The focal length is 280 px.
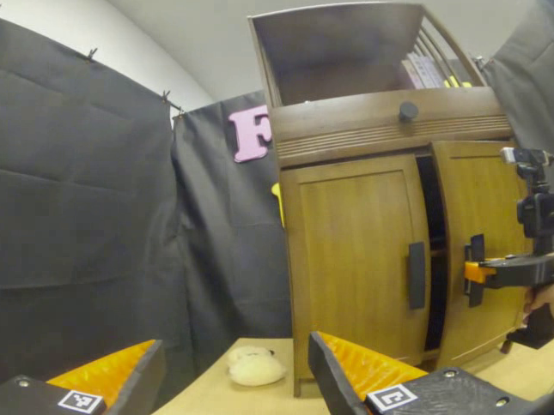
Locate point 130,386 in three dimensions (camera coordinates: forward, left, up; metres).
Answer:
(0.080, 0.057, -0.088)

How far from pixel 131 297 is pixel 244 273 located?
56.5 centimetres

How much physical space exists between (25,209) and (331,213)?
1019 mm

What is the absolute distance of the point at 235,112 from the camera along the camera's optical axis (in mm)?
1632

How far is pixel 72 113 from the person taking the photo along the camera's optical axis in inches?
37.20

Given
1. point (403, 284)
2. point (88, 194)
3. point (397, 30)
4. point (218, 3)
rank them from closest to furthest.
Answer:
point (403, 284) < point (397, 30) < point (88, 194) < point (218, 3)

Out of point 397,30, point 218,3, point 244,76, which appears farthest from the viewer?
point 244,76

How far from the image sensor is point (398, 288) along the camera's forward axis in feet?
1.472

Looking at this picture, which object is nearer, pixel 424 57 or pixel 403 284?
pixel 403 284

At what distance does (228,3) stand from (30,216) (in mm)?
2218

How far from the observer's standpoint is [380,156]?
0.501 meters

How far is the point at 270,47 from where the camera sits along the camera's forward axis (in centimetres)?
84.3

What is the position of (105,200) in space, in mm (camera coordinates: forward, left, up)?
(1047, 758, 34)

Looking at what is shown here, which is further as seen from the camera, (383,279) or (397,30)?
(397,30)

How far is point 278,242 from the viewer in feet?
4.450

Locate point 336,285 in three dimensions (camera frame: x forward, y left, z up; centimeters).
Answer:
(47.5, -11.2, -16.0)

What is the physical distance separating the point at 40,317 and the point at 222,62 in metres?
2.673

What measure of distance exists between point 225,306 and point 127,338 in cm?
52.8

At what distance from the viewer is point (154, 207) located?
1.318m

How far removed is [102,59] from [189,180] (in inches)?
43.34

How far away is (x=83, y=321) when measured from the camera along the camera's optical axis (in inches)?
31.25

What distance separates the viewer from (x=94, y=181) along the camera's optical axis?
1008mm

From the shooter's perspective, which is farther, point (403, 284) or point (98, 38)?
point (98, 38)
